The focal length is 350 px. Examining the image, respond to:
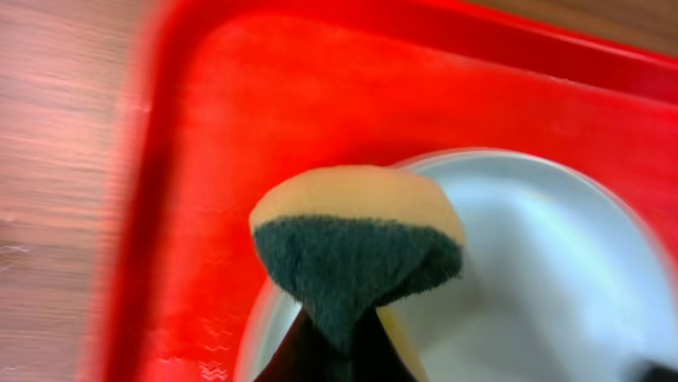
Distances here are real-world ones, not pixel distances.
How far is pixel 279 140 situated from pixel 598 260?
0.525ft

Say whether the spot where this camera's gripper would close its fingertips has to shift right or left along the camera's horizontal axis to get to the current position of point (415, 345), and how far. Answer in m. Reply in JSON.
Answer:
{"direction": "right", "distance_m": 0.034}

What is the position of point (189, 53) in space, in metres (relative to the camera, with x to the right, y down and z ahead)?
(-0.061, -0.057, 0.139)

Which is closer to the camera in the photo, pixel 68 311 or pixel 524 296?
pixel 68 311

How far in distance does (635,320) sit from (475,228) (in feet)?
0.31

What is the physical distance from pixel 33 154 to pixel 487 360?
0.21 metres

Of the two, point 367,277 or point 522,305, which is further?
point 522,305

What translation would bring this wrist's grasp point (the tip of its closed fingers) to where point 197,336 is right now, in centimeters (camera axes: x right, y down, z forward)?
(-5.6, 2.4, 4.2)

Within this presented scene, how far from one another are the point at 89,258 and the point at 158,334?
40mm

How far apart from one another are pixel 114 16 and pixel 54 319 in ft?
0.39

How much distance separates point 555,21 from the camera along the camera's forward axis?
0.17m

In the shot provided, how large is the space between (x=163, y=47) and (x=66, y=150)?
0.06m

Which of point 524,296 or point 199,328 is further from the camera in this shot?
point 524,296

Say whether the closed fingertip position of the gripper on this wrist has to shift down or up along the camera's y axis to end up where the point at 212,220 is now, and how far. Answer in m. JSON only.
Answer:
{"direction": "up", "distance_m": 0.022}

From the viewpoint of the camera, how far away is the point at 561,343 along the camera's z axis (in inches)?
6.38

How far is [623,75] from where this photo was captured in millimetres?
174

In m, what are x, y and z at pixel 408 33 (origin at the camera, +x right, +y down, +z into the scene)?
(0.031, -0.072, 0.156)

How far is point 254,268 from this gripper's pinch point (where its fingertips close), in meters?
0.06

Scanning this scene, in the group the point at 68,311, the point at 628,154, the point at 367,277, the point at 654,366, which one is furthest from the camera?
the point at 628,154

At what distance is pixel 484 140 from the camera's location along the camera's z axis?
0.536ft

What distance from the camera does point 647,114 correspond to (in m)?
0.18

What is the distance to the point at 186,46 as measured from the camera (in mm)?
139

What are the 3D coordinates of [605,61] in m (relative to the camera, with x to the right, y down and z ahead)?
(0.132, -0.065, 0.169)

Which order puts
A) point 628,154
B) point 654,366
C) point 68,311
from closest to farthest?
point 68,311, point 654,366, point 628,154

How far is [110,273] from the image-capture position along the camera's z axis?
0.434 feet

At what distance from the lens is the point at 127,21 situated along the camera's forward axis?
0.447 ft

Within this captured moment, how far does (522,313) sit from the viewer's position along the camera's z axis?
160mm
